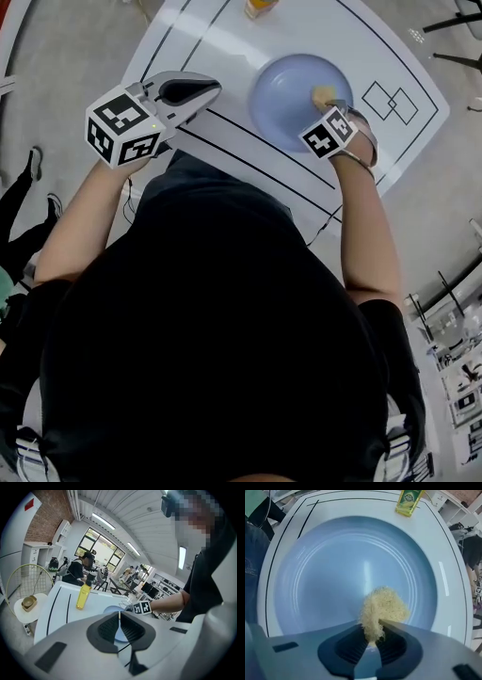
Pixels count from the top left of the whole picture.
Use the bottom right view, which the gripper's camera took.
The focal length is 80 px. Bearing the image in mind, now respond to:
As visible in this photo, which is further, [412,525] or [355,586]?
[412,525]

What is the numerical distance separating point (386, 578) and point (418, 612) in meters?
0.075

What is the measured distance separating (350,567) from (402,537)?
10.2cm

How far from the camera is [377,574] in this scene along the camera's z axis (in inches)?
5.14

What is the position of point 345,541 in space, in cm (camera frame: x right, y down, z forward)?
(-3.4, -7.7, 13.6)

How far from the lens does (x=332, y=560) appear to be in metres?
0.135

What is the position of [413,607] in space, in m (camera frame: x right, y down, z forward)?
(0.078, 0.037, 0.113)

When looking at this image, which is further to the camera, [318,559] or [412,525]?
[412,525]

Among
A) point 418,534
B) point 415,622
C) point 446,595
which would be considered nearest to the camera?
point 415,622

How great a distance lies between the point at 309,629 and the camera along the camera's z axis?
0.113 m

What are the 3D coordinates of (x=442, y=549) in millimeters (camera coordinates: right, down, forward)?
(206, -91, 145)

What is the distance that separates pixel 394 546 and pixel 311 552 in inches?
5.85

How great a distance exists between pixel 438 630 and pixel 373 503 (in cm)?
35.9

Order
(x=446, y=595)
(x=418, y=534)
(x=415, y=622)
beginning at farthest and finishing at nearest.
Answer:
(x=418, y=534) > (x=446, y=595) > (x=415, y=622)

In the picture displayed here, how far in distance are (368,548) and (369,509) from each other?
0.453 ft

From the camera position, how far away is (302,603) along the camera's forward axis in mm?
122

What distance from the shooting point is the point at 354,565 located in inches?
5.27

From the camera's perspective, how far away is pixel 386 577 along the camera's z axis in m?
0.129

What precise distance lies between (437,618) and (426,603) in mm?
65

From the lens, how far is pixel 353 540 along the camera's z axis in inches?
5.34

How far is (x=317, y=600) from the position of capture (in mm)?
124

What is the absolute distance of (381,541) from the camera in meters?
0.132

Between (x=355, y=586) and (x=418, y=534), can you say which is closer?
(x=355, y=586)
